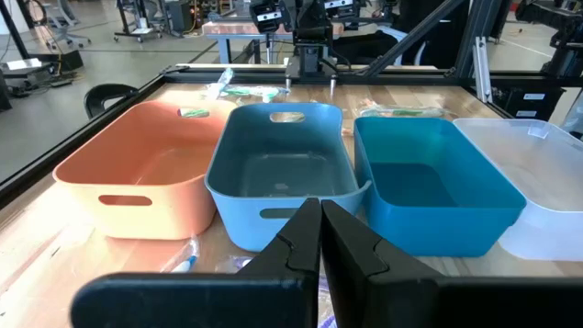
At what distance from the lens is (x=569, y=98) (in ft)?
2.56

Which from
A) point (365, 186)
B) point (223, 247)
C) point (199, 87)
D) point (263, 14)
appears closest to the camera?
point (365, 186)

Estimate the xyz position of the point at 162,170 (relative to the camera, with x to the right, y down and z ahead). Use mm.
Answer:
(-180, 9, 416)

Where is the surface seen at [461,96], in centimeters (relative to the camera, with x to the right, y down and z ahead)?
(38.4, -15.3, 66.5)

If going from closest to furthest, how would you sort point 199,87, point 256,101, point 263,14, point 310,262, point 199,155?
point 310,262 → point 199,155 → point 263,14 → point 256,101 → point 199,87

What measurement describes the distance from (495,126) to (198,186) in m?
0.39

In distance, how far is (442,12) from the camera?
2.130 ft

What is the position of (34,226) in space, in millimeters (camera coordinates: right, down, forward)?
(-290, 70, 333)

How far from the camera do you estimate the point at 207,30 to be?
174.9cm

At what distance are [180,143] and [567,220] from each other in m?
0.46

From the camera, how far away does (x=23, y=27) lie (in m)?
4.16

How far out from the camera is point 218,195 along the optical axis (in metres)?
0.25

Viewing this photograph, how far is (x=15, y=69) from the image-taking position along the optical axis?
329.8cm

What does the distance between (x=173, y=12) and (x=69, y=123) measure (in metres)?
2.96

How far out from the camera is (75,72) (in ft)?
12.33

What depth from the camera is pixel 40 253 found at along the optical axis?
0.30 metres

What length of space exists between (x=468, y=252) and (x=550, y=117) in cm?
74.6

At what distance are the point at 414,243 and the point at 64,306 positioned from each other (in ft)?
1.02

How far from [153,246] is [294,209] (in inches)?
6.18

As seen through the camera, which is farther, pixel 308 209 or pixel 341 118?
pixel 341 118

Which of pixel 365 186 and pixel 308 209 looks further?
pixel 365 186

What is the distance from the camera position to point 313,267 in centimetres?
6.0

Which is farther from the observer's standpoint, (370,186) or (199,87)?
(199,87)
